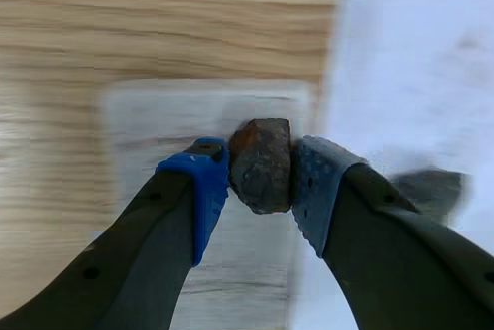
**What's the minimum gripper opening that fits around the rusty dark mineral at pixel <259, 147>?**
about 0.019 metres

**If you stretched a string from the scuffed white ceramic streak plate at pixel <234, 293> straight to the rusty dark mineral at pixel <259, 147>, how long would it be?**
about 0.055 metres

